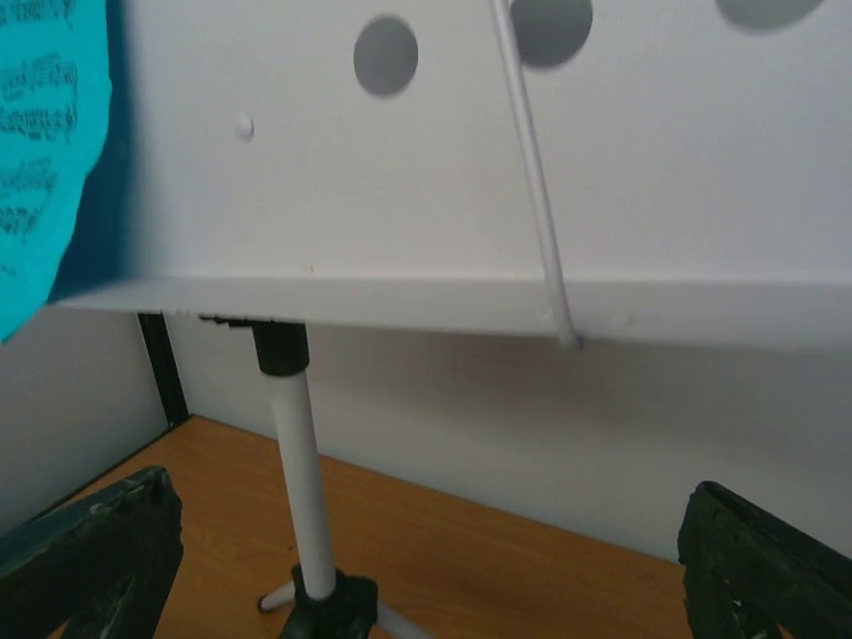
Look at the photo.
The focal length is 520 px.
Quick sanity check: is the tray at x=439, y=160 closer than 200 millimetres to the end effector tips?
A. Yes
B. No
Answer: A
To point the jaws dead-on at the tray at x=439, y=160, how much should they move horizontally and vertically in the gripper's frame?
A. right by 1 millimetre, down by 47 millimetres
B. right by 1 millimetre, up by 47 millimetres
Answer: B
